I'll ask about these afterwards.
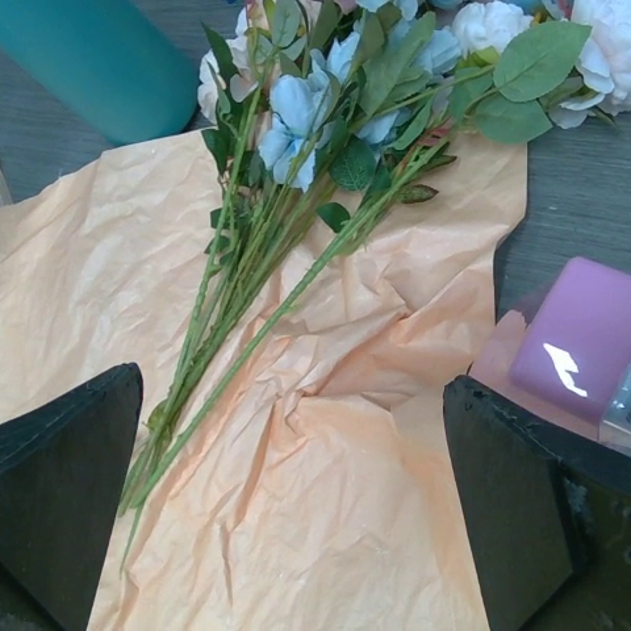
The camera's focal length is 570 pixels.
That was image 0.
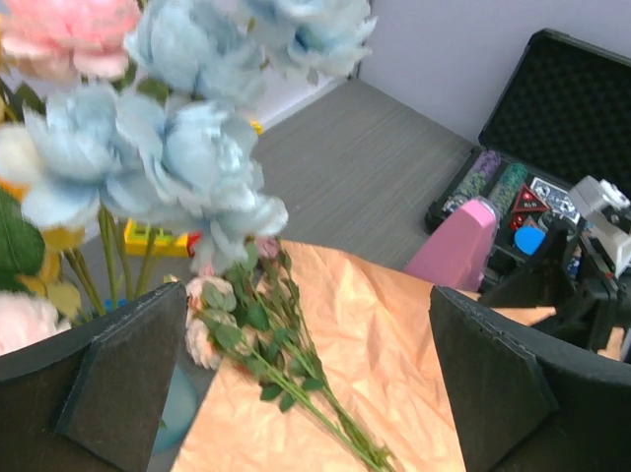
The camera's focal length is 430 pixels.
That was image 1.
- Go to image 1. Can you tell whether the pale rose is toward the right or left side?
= left
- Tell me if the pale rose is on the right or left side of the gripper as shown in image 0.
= right
